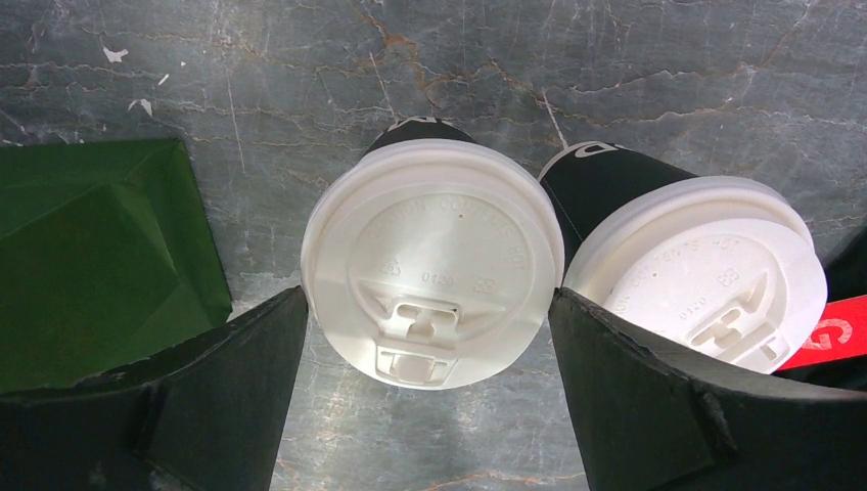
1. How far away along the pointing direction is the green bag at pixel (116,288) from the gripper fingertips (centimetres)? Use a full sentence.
The forward offset of the green bag from the gripper's fingertips along the approach axis is 1.2cm.
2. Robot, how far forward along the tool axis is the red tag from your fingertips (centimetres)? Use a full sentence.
Projected onto the approach axis, the distance from the fingertips to the red tag comes to 5.1cm.
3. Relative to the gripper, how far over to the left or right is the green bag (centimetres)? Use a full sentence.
I need to move sideways to line up with the green bag, and the move is 11.9cm to the left.
